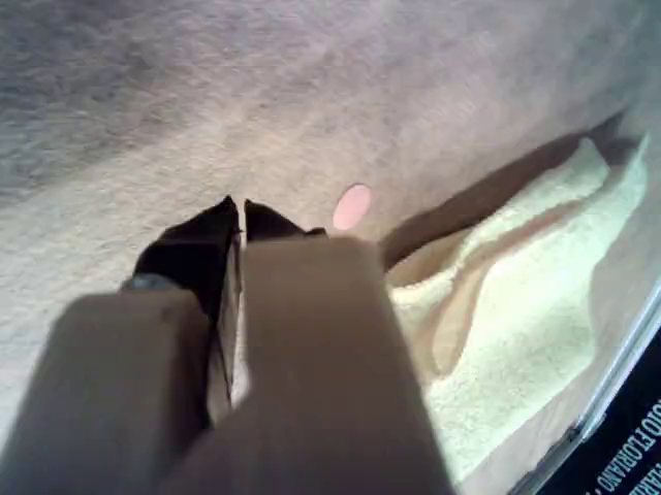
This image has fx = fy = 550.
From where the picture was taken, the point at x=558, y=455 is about 29.1 in away.
